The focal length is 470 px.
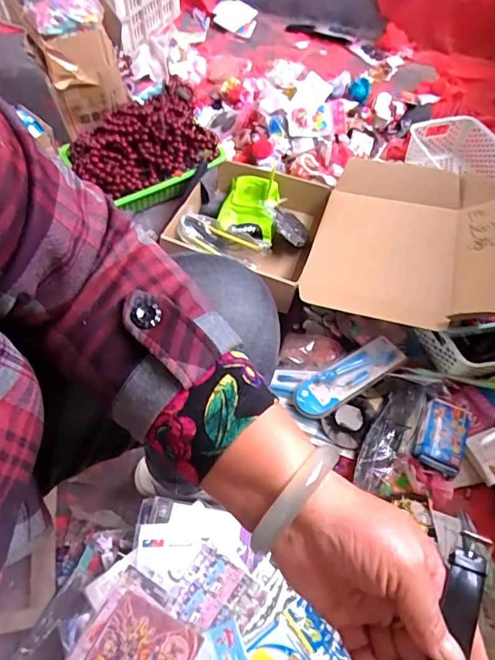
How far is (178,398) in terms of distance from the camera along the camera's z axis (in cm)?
28.2

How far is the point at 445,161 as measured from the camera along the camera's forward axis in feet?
3.928

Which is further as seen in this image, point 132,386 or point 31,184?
point 132,386

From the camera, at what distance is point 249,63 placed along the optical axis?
1.495 meters

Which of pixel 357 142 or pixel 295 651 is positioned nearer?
pixel 295 651

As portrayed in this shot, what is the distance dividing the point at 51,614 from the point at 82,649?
8.0 centimetres

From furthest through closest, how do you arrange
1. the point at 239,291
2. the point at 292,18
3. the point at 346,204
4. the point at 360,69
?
the point at 292,18 > the point at 360,69 > the point at 346,204 > the point at 239,291

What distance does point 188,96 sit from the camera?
1.321 m

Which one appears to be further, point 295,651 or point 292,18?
point 292,18

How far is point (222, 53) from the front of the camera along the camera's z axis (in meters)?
1.526

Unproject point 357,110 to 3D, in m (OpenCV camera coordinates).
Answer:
(0.291, -0.579, 1.245)

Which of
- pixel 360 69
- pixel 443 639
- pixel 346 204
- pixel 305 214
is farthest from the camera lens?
pixel 360 69

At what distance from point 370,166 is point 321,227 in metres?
0.250

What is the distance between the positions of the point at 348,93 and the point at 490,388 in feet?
3.034

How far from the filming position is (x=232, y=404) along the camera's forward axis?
278mm

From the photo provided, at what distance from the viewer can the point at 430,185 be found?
1.016 metres

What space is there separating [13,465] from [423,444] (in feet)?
2.056

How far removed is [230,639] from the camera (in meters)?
0.570

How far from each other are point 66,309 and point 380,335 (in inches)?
26.43

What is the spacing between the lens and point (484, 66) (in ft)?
4.912

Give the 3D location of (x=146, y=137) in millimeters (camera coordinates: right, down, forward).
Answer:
(-221, -421, 1034)

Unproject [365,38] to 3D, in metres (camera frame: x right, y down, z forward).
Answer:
(0.405, -0.999, 1.617)

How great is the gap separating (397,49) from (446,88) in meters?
0.388
